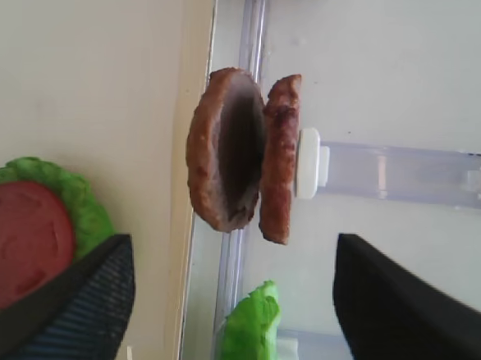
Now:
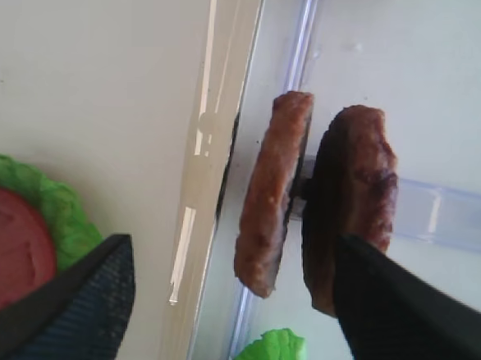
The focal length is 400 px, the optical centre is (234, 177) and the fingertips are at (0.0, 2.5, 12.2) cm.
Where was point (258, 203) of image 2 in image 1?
[195, 143]
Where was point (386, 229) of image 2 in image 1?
[289, 148]
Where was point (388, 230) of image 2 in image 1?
[291, 149]
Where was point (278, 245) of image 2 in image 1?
[215, 176]
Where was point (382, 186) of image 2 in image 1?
[282, 116]
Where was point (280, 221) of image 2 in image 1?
[213, 155]
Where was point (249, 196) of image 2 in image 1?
[189, 139]
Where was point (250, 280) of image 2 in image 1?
[202, 209]
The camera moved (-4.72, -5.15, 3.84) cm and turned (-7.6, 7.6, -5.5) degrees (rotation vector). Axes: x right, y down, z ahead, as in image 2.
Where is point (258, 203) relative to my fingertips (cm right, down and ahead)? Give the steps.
Same point in image 1: (195, 143)
Lens distortion: small
Without the rotation = (195, 143) rotated by (7.6, -7.6, 5.5) degrees = (145, 81)
Disparity in y = 81 - 203 = -122 px
Pixels from centre = 81 - 177 = -96 px
Depth = (focal length · move down - pixels from centre · move ahead) / disparity = (400 · (-5.15) - (-96) · 3.84) / (-122) = (-2060 - (-368.64)) / (-122) = -1691.36 / (-122) = 13.9 cm
Right of the camera = (x - centre x) · depth / focal length = (258 - 234) · 13.9 / 400 = 0.8 cm
Down from the camera = (y - centre y) · depth / focal length = (203 - 177) · 13.9 / 400 = 0.9 cm
Offset = (right, down, depth) - fingertips = (0.8, 0.9, 13.9) - (0.0, 2.5, 12.2) = (0.8, -1.6, 1.7) cm
Is that point where the fingertips would close? no
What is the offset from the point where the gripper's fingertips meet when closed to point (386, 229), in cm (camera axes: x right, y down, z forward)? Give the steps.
Same point in image 1: (289, 148)
Lens distortion: small
Without the rotation = (289, 148) rotated by (7.6, -7.6, 5.5) degrees = (241, 97)
Disparity in x = 241 - 386 = -145 px
Pixels from centre = 241 - 234 = 7 px
Depth = (focal length · move right - pixels from centre · move ahead) / disparity = (400 · (-4.72) - 7 · 3.84) / (-145) = (-1888 - 26.88) / (-145) = -1914.88 / (-145) = 13.2 cm
Right of the camera = (x - centre x) · depth / focal length = (386 - 234) · 13.2 / 400 = 5.0 cm
Down from the camera = (y - centre y) · depth / focal length = (229 - 177) · 13.2 / 400 = 1.7 cm
Offset = (right, down, depth) - fingertips = (5.0, 1.7, 13.2) - (0.0, 2.5, 12.2) = (5.0, -0.8, 1.0) cm
Is that point where the fingertips would close? no
